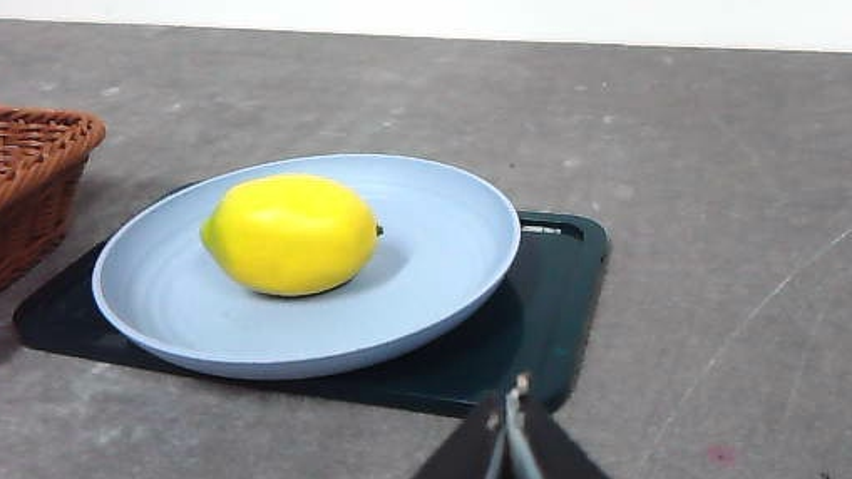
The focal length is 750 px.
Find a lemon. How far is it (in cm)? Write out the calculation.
Pixel: (290, 231)
Opposite edges: (203, 241), (380, 228)
Span in the image = sqrt((380 - 203)**2 + (241 - 228)**2) = 177 px
Real span ~ 7.9 cm
Depth = focal length * real span / span in the image = 750 * 7.9 / 177 = 33.5 cm
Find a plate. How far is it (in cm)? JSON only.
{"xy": [442, 287], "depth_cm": 36.4}
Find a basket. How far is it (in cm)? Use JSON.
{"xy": [10, 195], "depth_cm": 35.1}
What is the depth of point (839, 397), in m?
0.310
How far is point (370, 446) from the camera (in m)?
0.293
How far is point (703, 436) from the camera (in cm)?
29.4
